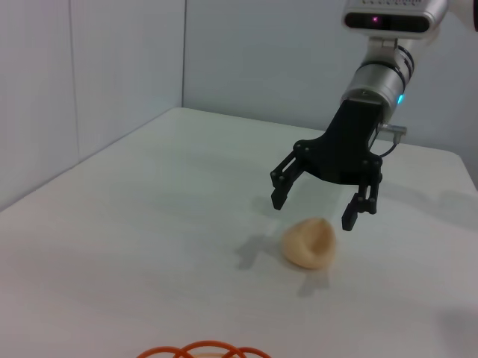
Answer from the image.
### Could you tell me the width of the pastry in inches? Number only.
2.2

